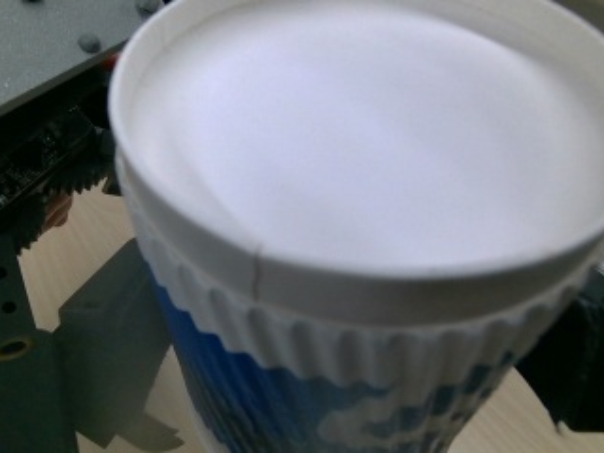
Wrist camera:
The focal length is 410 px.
nearest pick (the spot at (21, 63), the spot at (108, 227)): the spot at (21, 63)
distance camera to the spot at (74, 61): 9.5 centimetres
the spot at (482, 421) behind the spot at (53, 33) (depth): 27.6 centimetres
lens-to-spot at (523, 401) distance: 38.1 centimetres
Euclidean distance the spot at (523, 401) to the spot at (21, 63): 44.2 centimetres
d(the spot at (74, 61), the spot at (53, 33)): 0.8 centimetres
